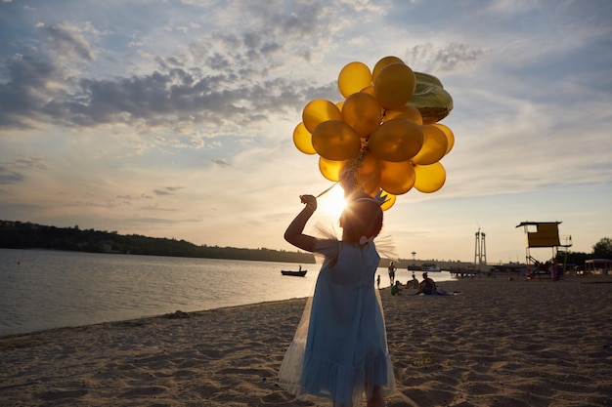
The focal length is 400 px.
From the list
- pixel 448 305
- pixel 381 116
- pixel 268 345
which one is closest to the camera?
pixel 381 116

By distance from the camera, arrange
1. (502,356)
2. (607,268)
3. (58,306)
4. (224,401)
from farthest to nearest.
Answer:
(607,268) → (58,306) → (502,356) → (224,401)

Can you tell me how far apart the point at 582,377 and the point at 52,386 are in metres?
6.16

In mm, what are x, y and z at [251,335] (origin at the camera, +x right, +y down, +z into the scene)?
(-1169, 2844, 8656)

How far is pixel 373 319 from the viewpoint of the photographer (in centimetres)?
288

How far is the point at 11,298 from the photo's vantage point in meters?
21.2

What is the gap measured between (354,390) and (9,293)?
27.4m

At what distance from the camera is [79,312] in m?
17.5

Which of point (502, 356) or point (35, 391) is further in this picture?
point (502, 356)

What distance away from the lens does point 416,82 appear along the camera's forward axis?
3990 mm

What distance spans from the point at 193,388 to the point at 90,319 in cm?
1331

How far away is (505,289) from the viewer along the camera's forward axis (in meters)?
22.8

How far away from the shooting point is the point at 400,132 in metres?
3.03

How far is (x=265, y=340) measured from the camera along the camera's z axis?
7.92 m

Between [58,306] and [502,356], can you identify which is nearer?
[502,356]

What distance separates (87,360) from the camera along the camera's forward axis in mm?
6477

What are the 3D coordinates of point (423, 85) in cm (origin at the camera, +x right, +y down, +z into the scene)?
(115, -116, 393)

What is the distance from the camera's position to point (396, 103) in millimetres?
3336

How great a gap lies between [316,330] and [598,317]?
9.20 metres

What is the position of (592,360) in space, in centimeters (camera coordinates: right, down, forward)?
(374, 205, 524)

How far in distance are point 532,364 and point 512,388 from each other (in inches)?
47.2

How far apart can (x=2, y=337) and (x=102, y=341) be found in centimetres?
430

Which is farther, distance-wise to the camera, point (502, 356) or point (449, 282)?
point (449, 282)
